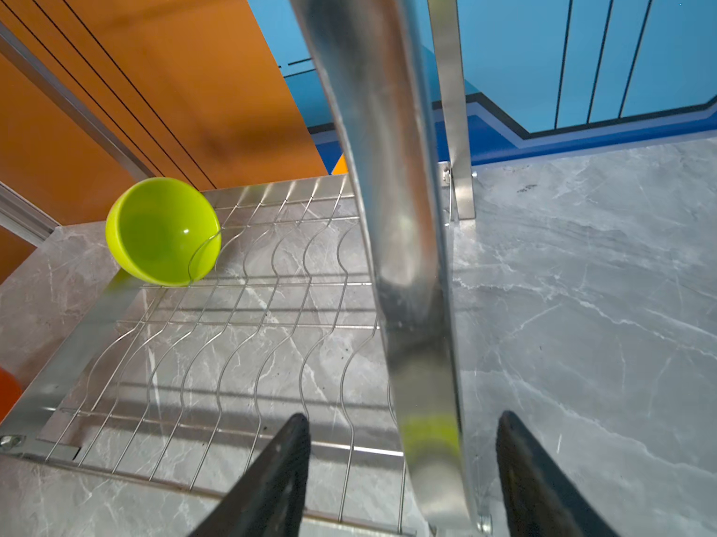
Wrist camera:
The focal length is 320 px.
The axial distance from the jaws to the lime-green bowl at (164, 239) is 10.4 in.
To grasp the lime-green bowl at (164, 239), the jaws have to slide left.
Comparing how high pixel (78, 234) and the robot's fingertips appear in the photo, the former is higher.
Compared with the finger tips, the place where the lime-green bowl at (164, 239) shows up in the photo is higher.
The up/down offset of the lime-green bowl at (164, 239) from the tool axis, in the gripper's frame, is 2.5 in down.
